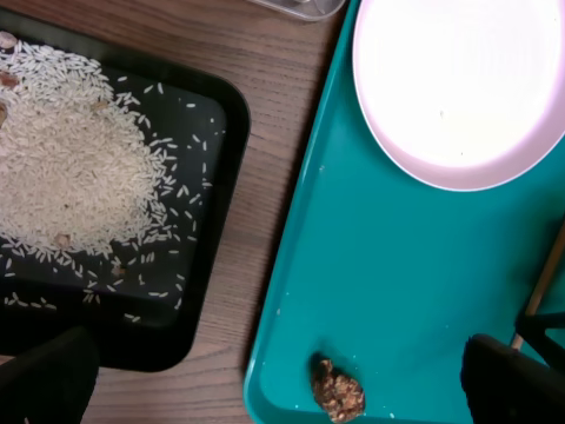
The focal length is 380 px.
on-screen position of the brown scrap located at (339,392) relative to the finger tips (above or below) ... below
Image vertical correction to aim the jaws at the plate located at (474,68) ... up
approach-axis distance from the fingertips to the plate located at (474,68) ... 8.9 in
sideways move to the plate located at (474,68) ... 5.6 in to the right
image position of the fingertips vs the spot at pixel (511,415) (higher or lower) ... higher
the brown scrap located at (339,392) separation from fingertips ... 8.8 in
